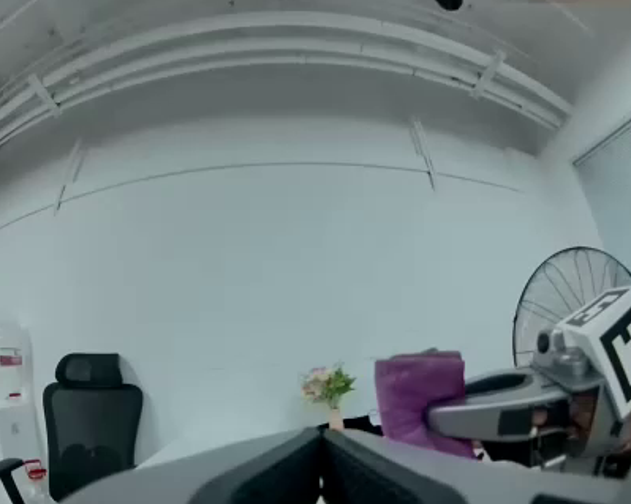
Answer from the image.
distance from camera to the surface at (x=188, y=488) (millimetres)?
40 mm
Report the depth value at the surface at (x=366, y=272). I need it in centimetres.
112.6 cm
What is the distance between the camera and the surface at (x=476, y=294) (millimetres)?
1132 mm
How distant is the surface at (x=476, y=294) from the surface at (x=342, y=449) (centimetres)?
137.7 cm
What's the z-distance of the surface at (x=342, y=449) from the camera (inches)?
2.8 in
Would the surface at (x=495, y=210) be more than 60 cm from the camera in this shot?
yes
